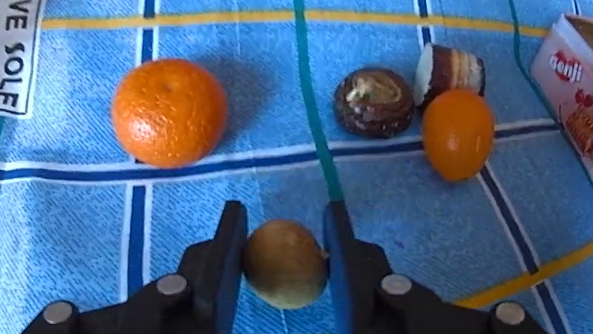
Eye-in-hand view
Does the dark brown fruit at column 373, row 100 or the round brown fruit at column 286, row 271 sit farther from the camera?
the dark brown fruit
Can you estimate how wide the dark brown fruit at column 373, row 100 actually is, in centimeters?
~3.6 cm
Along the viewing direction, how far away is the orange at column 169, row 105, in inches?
~5.3 in
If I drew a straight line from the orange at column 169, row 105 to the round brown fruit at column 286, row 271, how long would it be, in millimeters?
~72 mm
